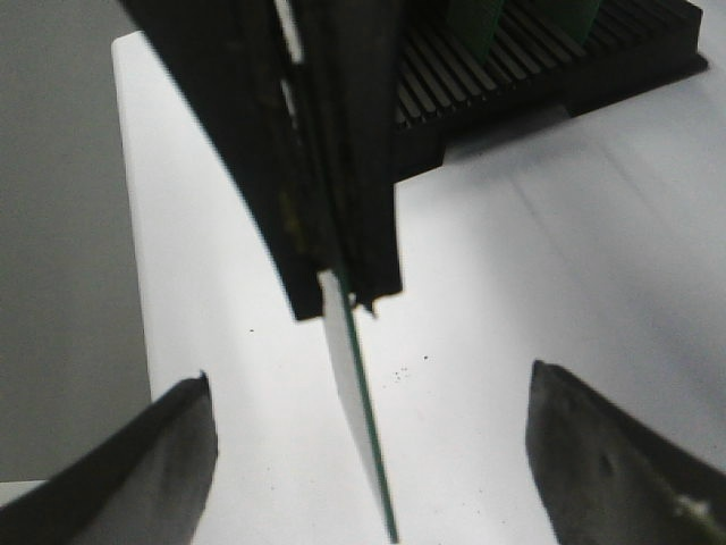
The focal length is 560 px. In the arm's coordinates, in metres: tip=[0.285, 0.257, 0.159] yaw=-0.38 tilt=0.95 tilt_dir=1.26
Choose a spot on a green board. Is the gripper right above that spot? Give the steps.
Green board: at (571, 23)
Where the gripper would land: (373, 413)
Gap right in the picture ≈ 0.116 m
Gap up in the picture ≈ 0.267 m
Picture right, in the arm's axes = (cos(yaw), sin(yaw)) = (cos(-0.38), sin(-0.38)) = (0.929, -0.371)
Picture up, in the arm's axes = (-sin(yaw), cos(yaw)) = (0.371, 0.929)
Move = gap right · picture right + gap up · picture up = 0.116 · (0.929, -0.371) + 0.267 · (0.371, 0.929) = (0.207, 0.205) m
Goal = tip + move = (0.285, 0.257) + (0.207, 0.205) = (0.492, 0.462) m
Distance to move = √(0.207² + 0.205²) = 0.291 m
Lined up (within 0.02 m)? 0.291 ≥ 0.02, so no
